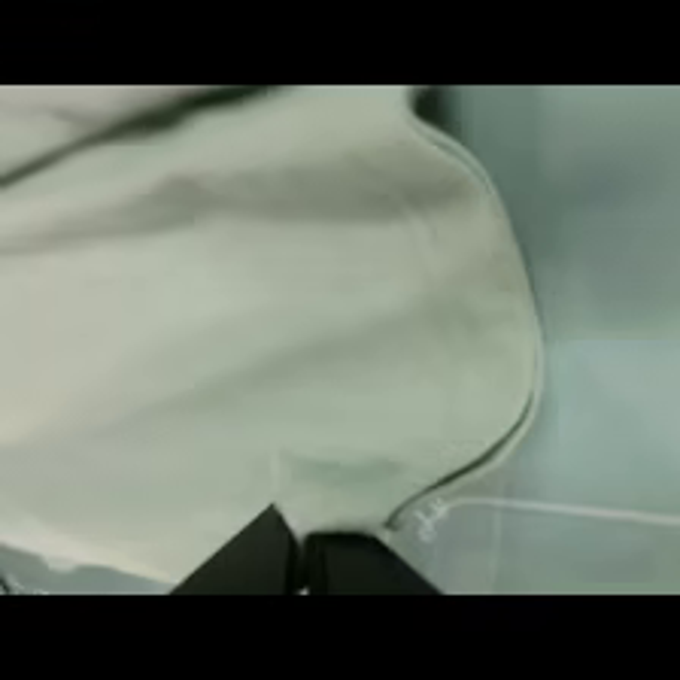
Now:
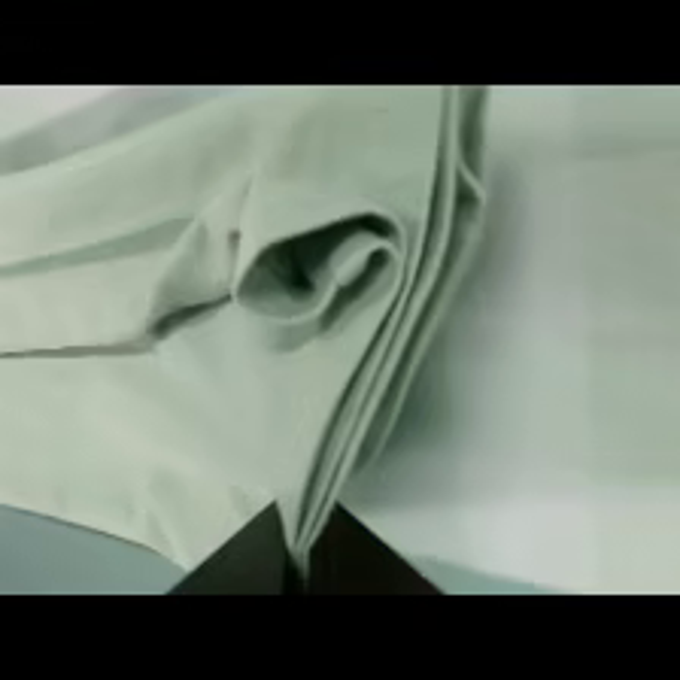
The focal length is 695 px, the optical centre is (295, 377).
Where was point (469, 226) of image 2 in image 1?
out of view
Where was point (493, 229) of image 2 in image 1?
out of view
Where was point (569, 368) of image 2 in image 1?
out of view
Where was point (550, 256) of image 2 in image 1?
out of view
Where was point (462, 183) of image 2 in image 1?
out of view
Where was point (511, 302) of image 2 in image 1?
out of view
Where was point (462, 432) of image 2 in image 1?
out of view
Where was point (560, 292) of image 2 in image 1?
out of view
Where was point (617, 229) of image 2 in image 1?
out of view
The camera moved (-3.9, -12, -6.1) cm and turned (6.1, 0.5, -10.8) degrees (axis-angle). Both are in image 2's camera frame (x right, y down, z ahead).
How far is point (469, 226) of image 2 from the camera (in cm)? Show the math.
Same point in image 1: out of view, so can't triangulate
Depth by eye ≈ 19.5 cm
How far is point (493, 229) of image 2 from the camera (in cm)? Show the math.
Same point in image 1: out of view, so can't triangulate
Depth by eye ≈ 19.1 cm
